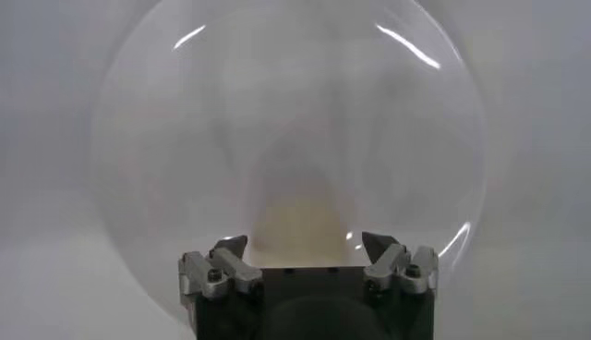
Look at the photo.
Question: How far is it from the bun located at (297, 222) over to pixel (44, 222)?
Answer: 21.6cm

Question: What distance separates the bun located at (297, 222) from the camera?
Answer: 26.1cm

Question: Estimate the camera's range to pixel (66, 259).
Answer: 26.0cm

